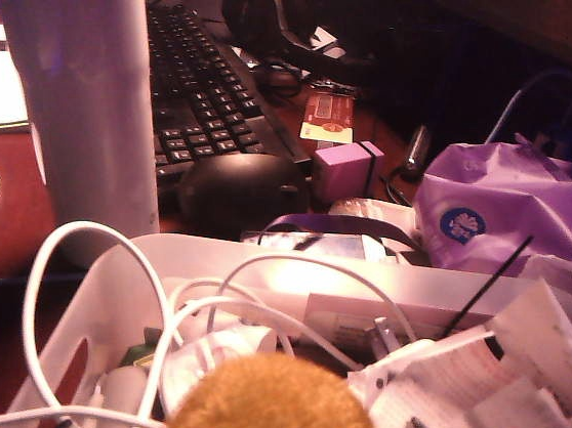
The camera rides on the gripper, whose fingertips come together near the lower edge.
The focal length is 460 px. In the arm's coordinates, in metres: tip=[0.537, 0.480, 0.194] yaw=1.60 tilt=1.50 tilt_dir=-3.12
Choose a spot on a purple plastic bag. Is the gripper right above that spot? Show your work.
Purple plastic bag: at (491, 195)
Where the gripper would land: (243, 425)
Gap right in the picture ≈ 0.135 m
Gap up in the picture ≈ 0.191 m
Picture right, in the arm's axes = (cos(yaw), sin(yaw)) = (cos(1.60), sin(1.60)) = (-0.029, 1.000)
Picture up, in the arm's axes = (-sin(yaw), cos(yaw)) = (-1.000, -0.029)
Move = gap right · picture right + gap up · picture up = 0.135 · (-0.029, 1.000) + 0.191 · (-1.000, -0.029) = (-0.195, 0.129) m
Goal = tip + move = (0.537, 0.480) + (-0.195, 0.129) = (0.342, 0.609) m
Distance to move = √((-0.195)² + 0.129²) = 0.234 m
Lined up (within 0.02 m)? 0.234 ≥ 0.02, so no
